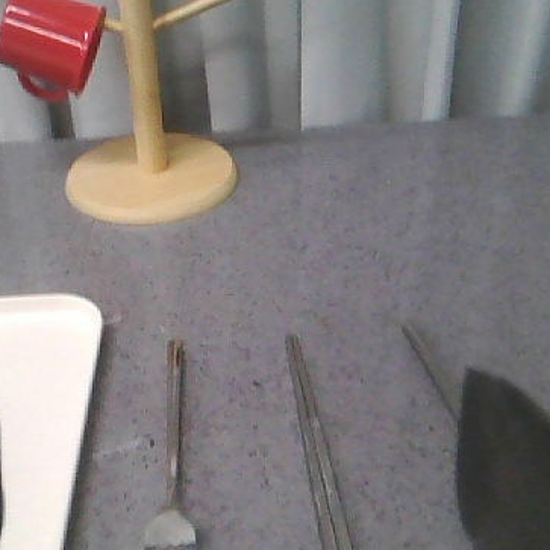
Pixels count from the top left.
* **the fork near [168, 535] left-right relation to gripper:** left
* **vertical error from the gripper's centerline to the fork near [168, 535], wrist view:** down by 182 mm
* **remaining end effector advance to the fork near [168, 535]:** 186 mm
